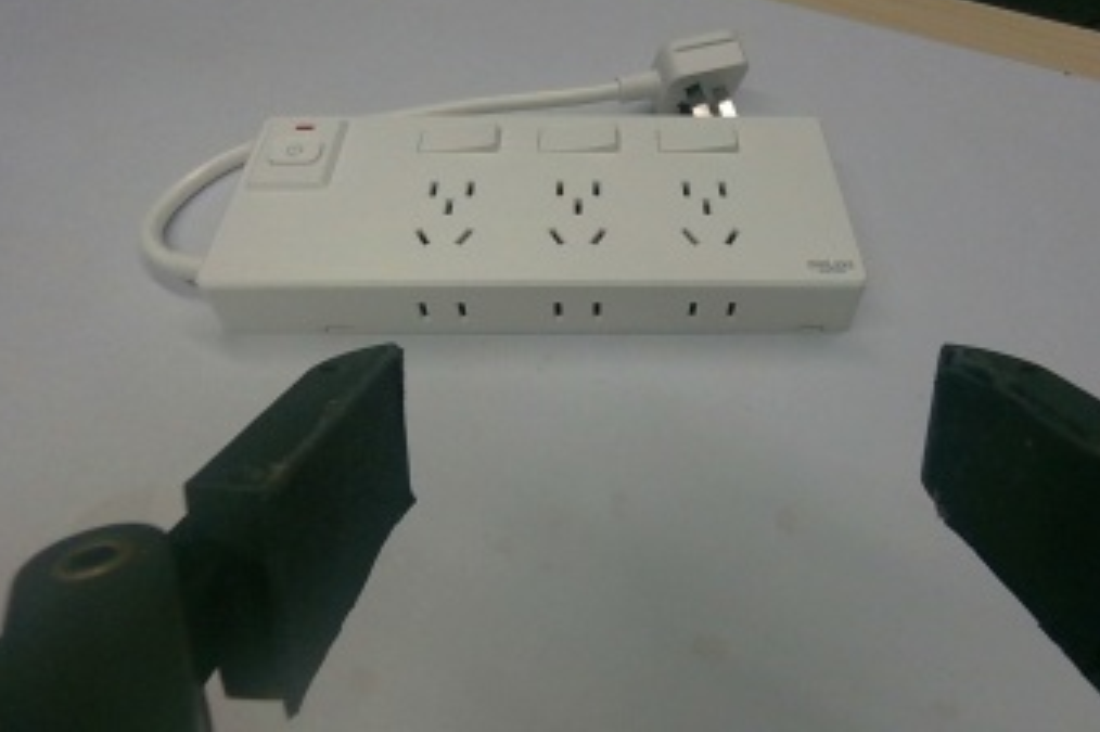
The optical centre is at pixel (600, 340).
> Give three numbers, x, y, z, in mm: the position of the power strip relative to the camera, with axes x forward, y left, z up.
(236, 63, 39)
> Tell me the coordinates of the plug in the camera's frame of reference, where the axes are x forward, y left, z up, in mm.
(280, -37, 106)
